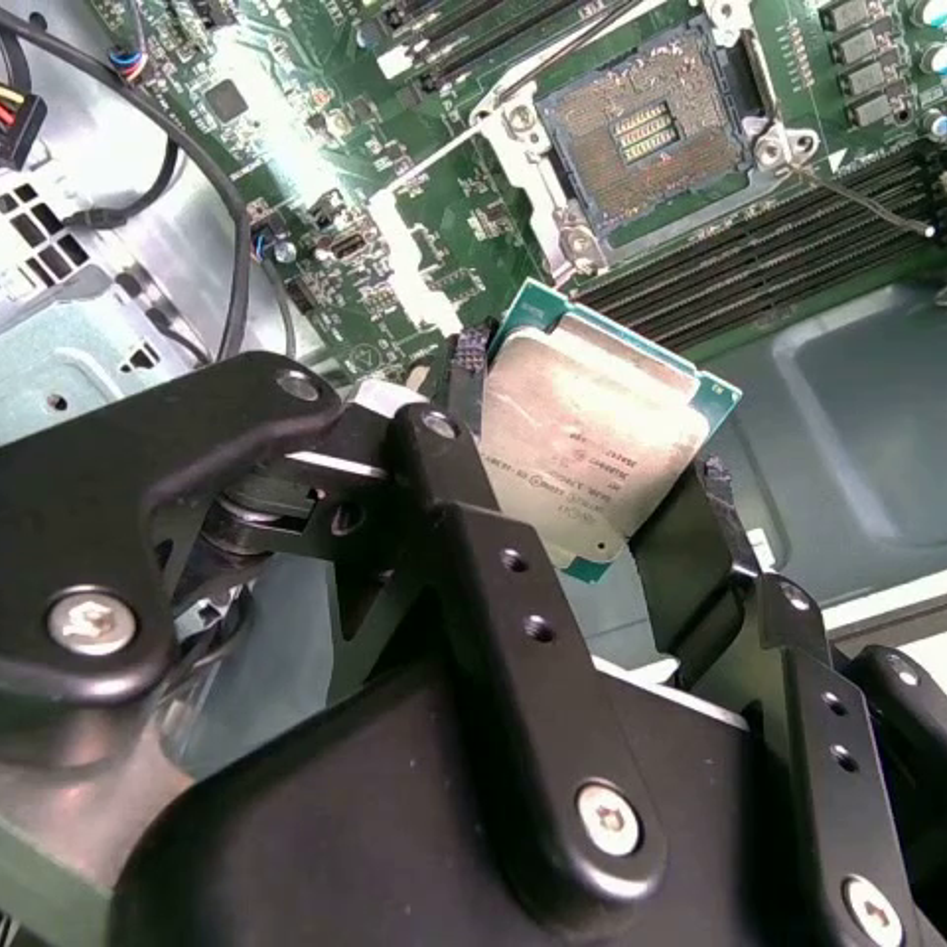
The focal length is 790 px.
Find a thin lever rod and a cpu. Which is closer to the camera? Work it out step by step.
Thin lever rod: pixel (857, 198), depth ~ 27.2 cm
Cpu: pixel (588, 442), depth ~ 14.8 cm
Comparison: 14.8 < 27.2
Closer: cpu
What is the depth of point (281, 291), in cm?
30.3
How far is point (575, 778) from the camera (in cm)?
6.5
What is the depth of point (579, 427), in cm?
14.6
